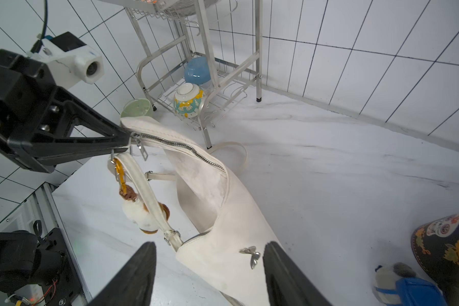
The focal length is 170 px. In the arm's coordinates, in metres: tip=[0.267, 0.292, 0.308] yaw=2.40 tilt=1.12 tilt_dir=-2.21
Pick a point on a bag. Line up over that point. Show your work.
Bag: at (220, 254)
Where the gripper would land: (236, 272)
Error right in the image ≈ -0.016 m
Error up in the image ≈ 0.017 m
Image right, in the arm's axes = (cos(yaw), sin(yaw)) = (cos(2.40), sin(2.40)) = (-0.737, 0.675)
Image up, in the arm's axes = (-sin(yaw), cos(yaw)) = (-0.675, -0.737)
Move = error right × image right + error up × image up = -0.016 × (-0.737, 0.675) + 0.017 × (-0.675, -0.737) = (0.000, -0.023) m
Goal = tip + move = (0.267, 0.292) + (0.000, -0.023) = (0.267, 0.269) m
Distance to move = √(0.000² + (-0.023)²) = 0.023 m
Lined up before moving (within 0.02 m)? 0.023 ≥ 0.02, so no
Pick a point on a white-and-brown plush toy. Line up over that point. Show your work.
White-and-brown plush toy: at (137, 217)
Where the gripper would land: (236, 272)
Error right in the image ≈ -0.128 m
Error up in the image ≈ 0.059 m
Image right, in the arm's axes = (cos(yaw), sin(yaw)) = (cos(2.40), sin(2.40)) = (-0.737, 0.675)
Image up, in the arm's axes = (-sin(yaw), cos(yaw)) = (-0.675, -0.737)
Move = error right × image right + error up × image up = -0.128 × (-0.737, 0.675) + 0.059 × (-0.675, -0.737) = (0.055, -0.130) m
Goal = tip + move = (0.267, 0.292) + (0.055, -0.130) = (0.322, 0.162) m
Distance to move = √(0.055² + (-0.130)²) = 0.141 m
Lined up before moving (within 0.02 m)? 0.141 ≥ 0.02, so no
